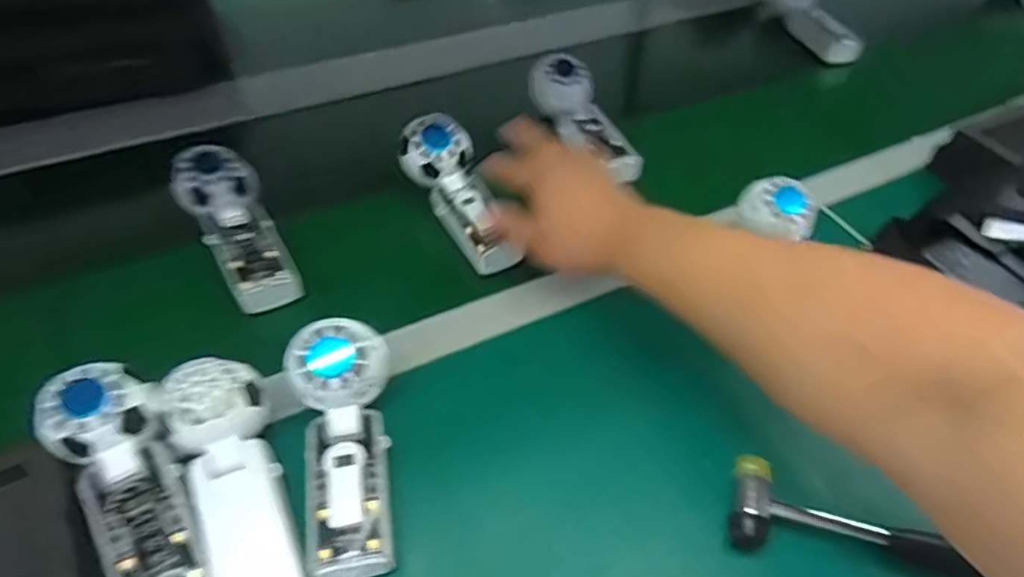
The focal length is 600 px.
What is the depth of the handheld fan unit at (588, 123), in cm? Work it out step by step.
Opposite edges: (545, 55), (623, 184)
Real size: about 15.9 cm
Size in pixels = sqrt((623 - 545)^2 + (184 - 55)^2) = 151 px
Distance = focal length * real size / size in pixels = 600 * 15.9 / 151 = 63.2 cm
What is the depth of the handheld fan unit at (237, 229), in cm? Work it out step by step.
Opposite edges: (192, 146), (284, 305)
Real size: about 15.6 cm
Size in pixels = sqrt((284 - 192)^2 + (305 - 146)^2) = 184 px
Distance = focal length * real size / size in pixels = 600 * 15.6 / 184 = 50.9 cm
